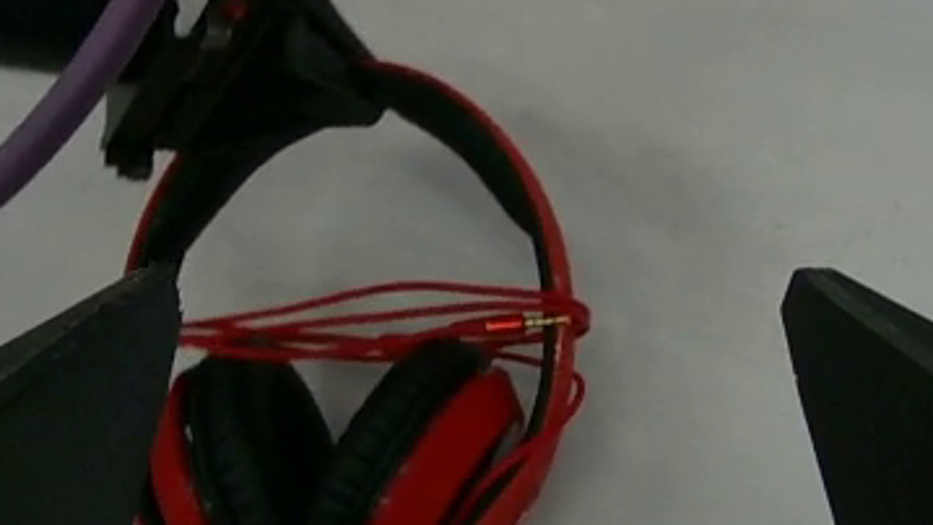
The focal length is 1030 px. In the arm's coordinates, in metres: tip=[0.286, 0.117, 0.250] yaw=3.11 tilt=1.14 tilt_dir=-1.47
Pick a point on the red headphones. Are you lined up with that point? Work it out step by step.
Red headphones: pixel (396, 518)
Where the gripper would land if lowered vertically: (681, 355)
Error right in the picture: about -0.070 m
Error up in the picture: about -0.049 m
Picture right, in the arm's axes = (cos(yaw), sin(yaw)) = (cos(3.11), sin(3.11)) = (-1.000, 0.032)
Picture up, in the arm's axes = (-sin(yaw), cos(yaw)) = (-0.032, -1.000)
Move = error right * picture right + error up * picture up = -0.070 * (-1.000, 0.032) + (-0.049) * (-0.032, -1.000) = (0.072, 0.047) m
Target = tip + move = (0.286, 0.117) + (0.072, 0.047) = (0.358, 0.164) m
Length of the move = sqrt(0.072^2 + 0.047^2) = 0.086 m
Lined up (within 0.02 m)? 0.086 >= 0.02, so no
